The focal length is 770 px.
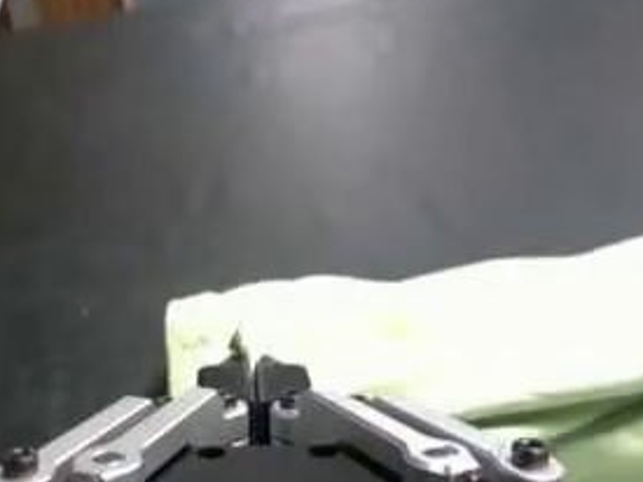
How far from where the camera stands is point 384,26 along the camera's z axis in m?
0.540

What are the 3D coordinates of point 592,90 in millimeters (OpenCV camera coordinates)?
(150, -85, 449)

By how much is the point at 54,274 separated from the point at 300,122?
171 millimetres

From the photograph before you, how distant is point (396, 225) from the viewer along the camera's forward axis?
36.5 cm

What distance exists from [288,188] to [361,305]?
0.123 meters

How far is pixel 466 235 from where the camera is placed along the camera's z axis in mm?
356

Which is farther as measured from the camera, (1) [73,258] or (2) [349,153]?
(2) [349,153]

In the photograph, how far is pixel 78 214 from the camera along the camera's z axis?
38.6cm

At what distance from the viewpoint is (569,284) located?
301mm

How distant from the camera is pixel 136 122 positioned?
46.0 cm

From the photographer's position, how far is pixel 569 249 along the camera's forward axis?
341mm

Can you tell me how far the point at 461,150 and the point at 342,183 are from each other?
0.067 metres

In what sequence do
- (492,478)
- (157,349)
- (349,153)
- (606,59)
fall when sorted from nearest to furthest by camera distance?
(492,478) → (157,349) → (349,153) → (606,59)

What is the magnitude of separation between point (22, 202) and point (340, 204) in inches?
6.76

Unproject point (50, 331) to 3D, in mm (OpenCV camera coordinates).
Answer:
(-116, 38, 318)

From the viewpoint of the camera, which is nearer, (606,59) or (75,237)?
(75,237)

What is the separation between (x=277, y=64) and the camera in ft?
1.673

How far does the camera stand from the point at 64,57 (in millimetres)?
545

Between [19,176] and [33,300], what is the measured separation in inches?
4.53

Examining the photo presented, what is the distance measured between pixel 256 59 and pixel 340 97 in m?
0.081

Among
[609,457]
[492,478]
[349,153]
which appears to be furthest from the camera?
[349,153]

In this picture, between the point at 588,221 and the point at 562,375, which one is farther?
the point at 588,221

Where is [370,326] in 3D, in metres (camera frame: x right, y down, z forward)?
(0.017, 0.030, 0.283)
